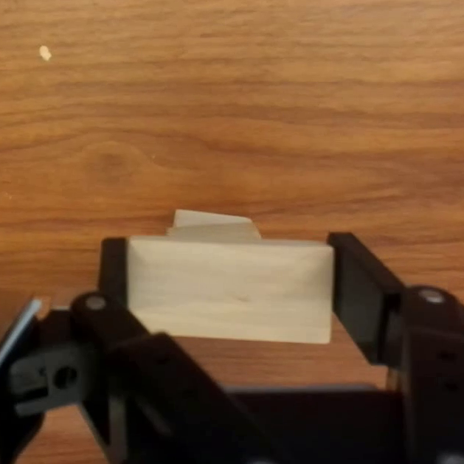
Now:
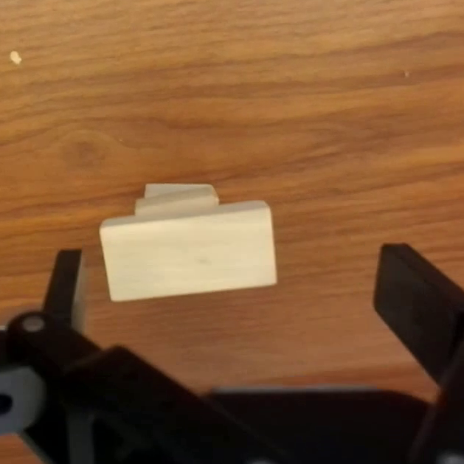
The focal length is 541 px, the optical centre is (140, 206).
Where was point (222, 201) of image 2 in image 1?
[264, 236]
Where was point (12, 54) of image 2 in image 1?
[42, 49]
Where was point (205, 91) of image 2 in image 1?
[254, 112]
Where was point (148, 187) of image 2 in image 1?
[179, 212]
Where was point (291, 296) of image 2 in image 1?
[327, 354]
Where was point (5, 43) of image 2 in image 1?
[35, 36]
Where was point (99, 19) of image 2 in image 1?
[144, 19]
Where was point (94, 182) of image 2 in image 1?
[117, 201]
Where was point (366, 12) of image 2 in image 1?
[449, 42]
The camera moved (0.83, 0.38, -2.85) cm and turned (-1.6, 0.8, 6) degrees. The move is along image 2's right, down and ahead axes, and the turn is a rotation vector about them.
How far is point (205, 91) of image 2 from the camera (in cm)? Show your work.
Match in image 1: (254, 112)
Lens distortion: small
With the camera's turn undone = (254, 112) rotated by (1.6, -0.8, -6) degrees = (235, 86)
Disparity in x = 235 - 205 = 30 px
Pixels from centre = 235 - 140 = 95 px
Depth = (focal length * move right - pixels from centre * move ahead) / disparity = (541 * 0.83 - 95 * (-2.85)) / 30 = (449.03 - (-270.75)) / 30 = 719.78 / 30 = 24.0 cm
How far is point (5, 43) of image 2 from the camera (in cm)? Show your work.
Match in image 1: (35, 36)
Lens distortion: small
With the camera's turn undone = (35, 36) rotated by (1.6, -0.8, -6) degrees = (8, 31)
Disparity in y = 31 - 43 = -12 px
Pixels from centre = 31 - 206 = -175 px
Depth = (focal length * move down - pixels from centre * move ahead) / disparity = (541 * 0.38 - (-175) * (-2.85)) / (-12) = (205.58 - 498.75) / (-12) = -293.17 / (-12) = 24.4 cm
